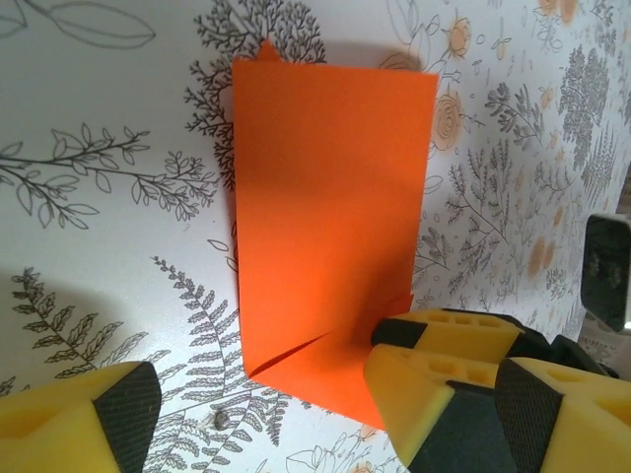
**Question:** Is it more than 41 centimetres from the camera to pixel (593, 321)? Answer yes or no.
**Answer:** yes

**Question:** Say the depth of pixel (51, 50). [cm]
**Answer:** approximately 7.8 centimetres

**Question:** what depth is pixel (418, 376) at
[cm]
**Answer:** approximately 13.4 centimetres

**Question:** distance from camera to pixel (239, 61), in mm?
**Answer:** approximately 103 millimetres

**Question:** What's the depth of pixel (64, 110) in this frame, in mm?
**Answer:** approximately 82 millimetres

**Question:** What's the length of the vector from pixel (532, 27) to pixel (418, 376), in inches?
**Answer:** approximately 8.9 inches

